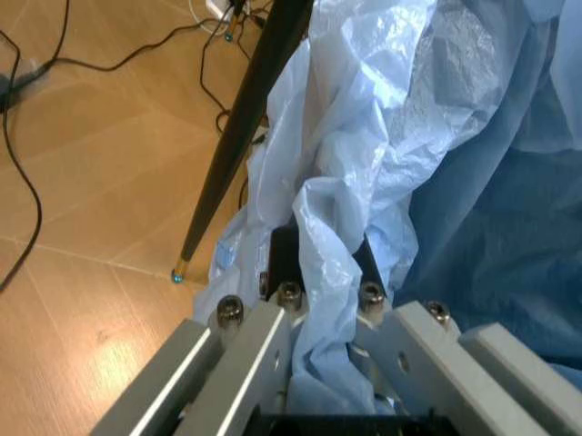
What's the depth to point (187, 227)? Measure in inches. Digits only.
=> 32.4
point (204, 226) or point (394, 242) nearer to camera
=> point (394, 242)
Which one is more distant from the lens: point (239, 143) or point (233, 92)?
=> point (233, 92)
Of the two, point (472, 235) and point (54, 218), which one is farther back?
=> point (54, 218)
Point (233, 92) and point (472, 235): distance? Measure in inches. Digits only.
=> 39.5
